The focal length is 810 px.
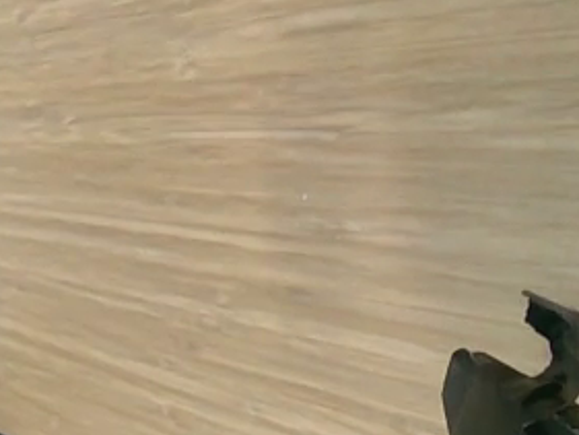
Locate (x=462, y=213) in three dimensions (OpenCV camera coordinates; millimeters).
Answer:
(45, -1, 214)

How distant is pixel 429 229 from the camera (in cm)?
22.2

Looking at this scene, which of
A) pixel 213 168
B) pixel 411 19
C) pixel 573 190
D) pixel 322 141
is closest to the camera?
pixel 573 190

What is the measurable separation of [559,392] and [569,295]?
3.25 inches

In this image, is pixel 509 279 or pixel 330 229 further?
pixel 330 229

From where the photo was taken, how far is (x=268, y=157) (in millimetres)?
257

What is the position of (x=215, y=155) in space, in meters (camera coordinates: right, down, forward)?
(-0.025, -0.021, 0.274)

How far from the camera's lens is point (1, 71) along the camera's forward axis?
14.20 inches

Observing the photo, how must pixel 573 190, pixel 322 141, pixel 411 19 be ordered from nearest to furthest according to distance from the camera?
pixel 573 190 < pixel 411 19 < pixel 322 141

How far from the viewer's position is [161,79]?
286mm

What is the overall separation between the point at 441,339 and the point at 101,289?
16.5cm

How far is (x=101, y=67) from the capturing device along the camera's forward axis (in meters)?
0.308

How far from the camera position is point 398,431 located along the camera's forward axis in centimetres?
24.1

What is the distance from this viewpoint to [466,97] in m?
0.208

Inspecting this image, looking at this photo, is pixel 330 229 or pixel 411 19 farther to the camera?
pixel 330 229

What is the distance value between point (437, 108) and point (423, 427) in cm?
9.2

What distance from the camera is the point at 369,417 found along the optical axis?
0.814ft

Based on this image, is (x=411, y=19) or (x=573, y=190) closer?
(x=573, y=190)

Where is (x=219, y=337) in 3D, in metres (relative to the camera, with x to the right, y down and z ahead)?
(-0.026, 0.043, 0.290)

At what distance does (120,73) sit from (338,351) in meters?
0.133

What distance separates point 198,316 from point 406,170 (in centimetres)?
10.9

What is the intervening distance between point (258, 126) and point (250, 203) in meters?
0.025

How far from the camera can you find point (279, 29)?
0.245 metres
